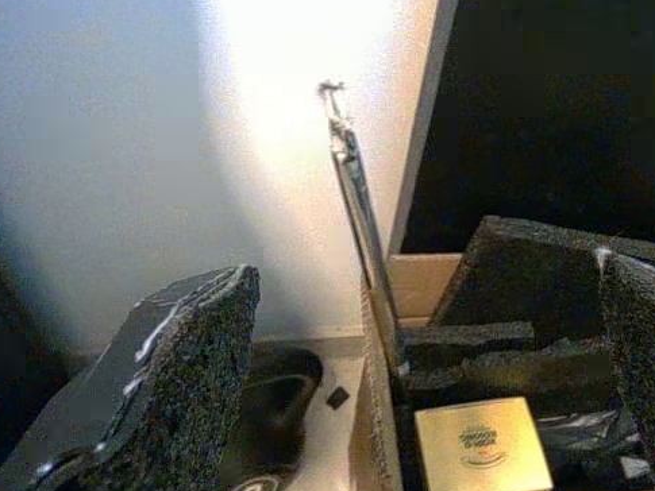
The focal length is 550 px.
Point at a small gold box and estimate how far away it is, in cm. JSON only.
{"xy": [482, 452], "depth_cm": 42.2}
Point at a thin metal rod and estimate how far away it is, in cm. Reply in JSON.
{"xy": [357, 197], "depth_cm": 38.1}
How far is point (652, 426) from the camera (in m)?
0.09
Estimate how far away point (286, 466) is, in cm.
65.9
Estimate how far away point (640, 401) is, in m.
0.09
